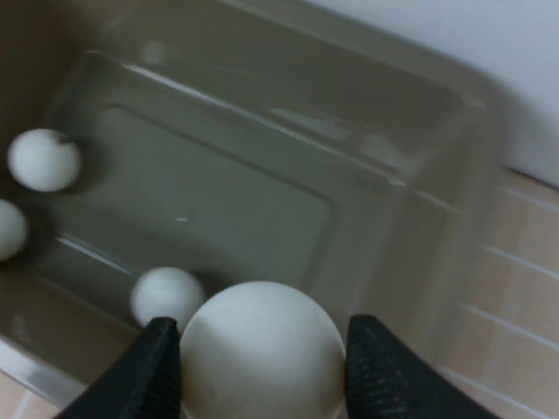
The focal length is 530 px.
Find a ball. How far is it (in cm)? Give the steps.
Location: (260, 347)
Edge pixels: (180, 350), (345, 350)
Size in the image = 345 - 180 = 165 px
True size ~ 3.5 cm
Distance = focal length * true size / size in the image = 530 * 3.5 / 165 = 11.2 cm
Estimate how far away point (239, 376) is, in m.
0.10
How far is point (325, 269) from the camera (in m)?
0.32
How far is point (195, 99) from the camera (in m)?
0.35
